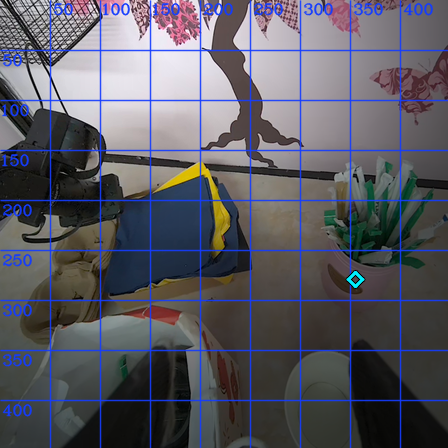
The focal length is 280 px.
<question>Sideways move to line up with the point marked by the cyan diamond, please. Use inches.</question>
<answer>Right 5.4 inches</answer>
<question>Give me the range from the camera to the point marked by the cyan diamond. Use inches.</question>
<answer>15.4 inches</answer>
